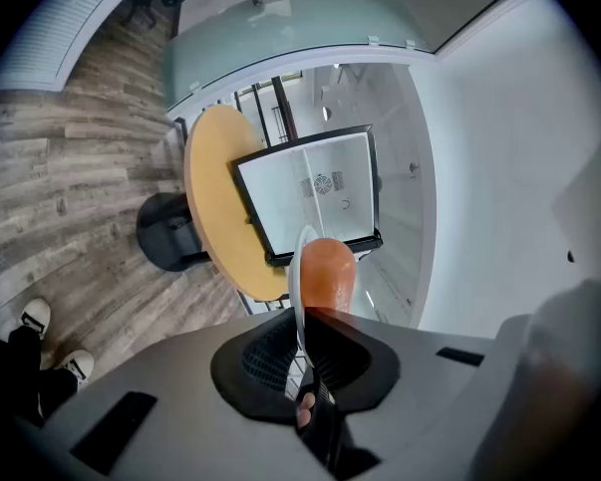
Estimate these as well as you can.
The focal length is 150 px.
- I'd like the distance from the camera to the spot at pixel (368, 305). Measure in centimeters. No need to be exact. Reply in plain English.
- Roughly 474cm.
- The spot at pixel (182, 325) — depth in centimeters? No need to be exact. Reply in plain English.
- That's 81cm.
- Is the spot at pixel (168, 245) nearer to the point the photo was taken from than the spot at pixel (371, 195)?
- nope
